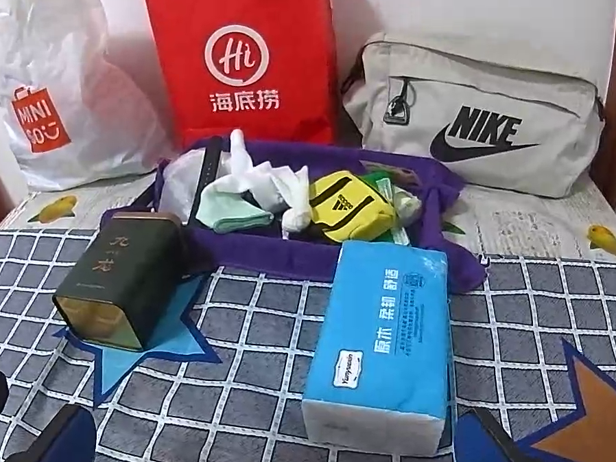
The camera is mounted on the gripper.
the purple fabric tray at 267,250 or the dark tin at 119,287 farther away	The purple fabric tray
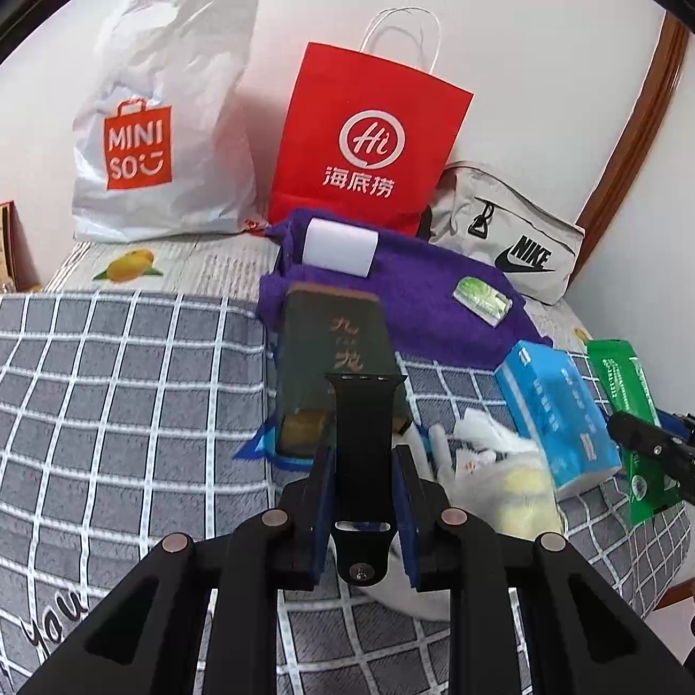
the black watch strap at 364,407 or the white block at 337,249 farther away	The white block
